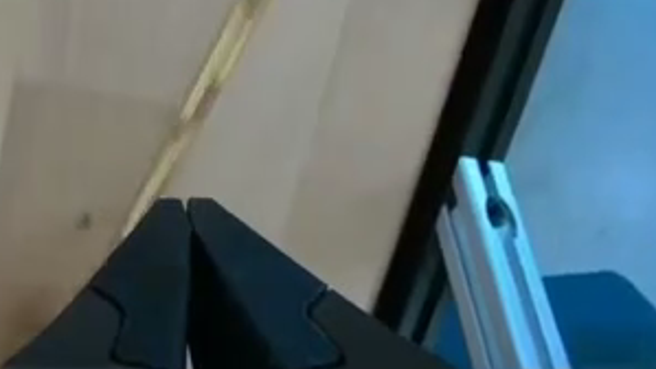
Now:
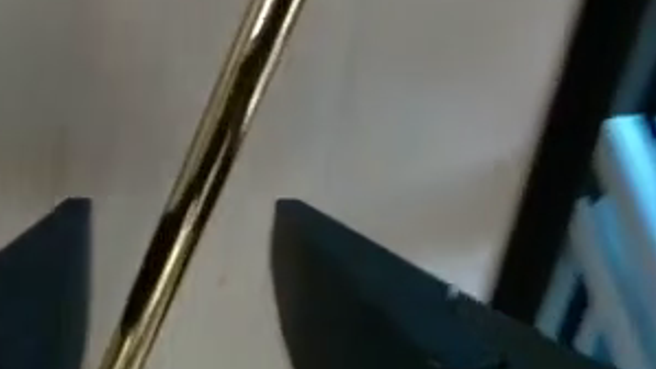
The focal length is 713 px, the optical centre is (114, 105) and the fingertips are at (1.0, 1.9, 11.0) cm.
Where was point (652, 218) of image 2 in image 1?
[480, 215]
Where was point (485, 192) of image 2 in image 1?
[390, 192]
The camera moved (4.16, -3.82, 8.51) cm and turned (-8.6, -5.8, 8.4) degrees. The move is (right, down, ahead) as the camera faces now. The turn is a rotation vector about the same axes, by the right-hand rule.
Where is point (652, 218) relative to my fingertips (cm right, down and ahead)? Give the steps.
Match in image 1: (480, 215)
Lens distortion: small
Corrected for the turn = (480, 215) rotated by (8.6, 5.8, -8.4) degrees = (579, 48)
Disparity in y = 48 - 218 = -170 px
Pixels from centre = 48 - 105 = -57 px
Depth = (focal length · move down - pixels from centre · move ahead) / disparity = (713 · (-3.82) - (-57) · 8.51) / (-170) = (-2723.66 - (-485.07)) / (-170) = -2238.59 / (-170) = 13.2 cm
Right of the camera = (x - centre x) · depth / focal length = (652 - 114) · 13.2 / 713 = 10.0 cm
Down from the camera = (y - centre y) · depth / focal length = (218 - 105) · 13.2 / 713 = 2.1 cm
From the fingertips = (right, down, depth) - fingertips = (10.0, 2.1, 13.2) - (1.0, 1.9, 11.0) = (9.0, 0.2, 2.2) cm
Is that point where the fingertips would close? no
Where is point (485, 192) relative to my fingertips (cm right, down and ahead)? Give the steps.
Match in image 1: (390, 192)
Lens distortion: small
Corrected for the turn = (390, 192) rotated by (8.6, 5.8, -8.4) degrees = (478, 38)
Disparity in y = 38 - 192 = -154 px
Pixels from centre = 38 - 105 = -67 px
Depth = (focal length · move down - pixels from centre · move ahead) / disparity = (713 · (-3.82) - (-67) · 8.51) / (-154) = (-2723.66 - (-570.17)) / (-154) = -2153.49 / (-154) = 14.0 cm
Right of the camera = (x - centre x) · depth / focal length = (485 - 114) · 14.0 / 713 = 7.3 cm
Down from the camera = (y - centre y) · depth / focal length = (192 - 105) · 14.0 / 713 = 1.7 cm
From the fingertips = (right, down, depth) - fingertips = (7.3, 1.7, 14.0) - (1.0, 1.9, 11.0) = (6.3, -0.2, 3.0) cm
Is that point where the fingertips would close? no
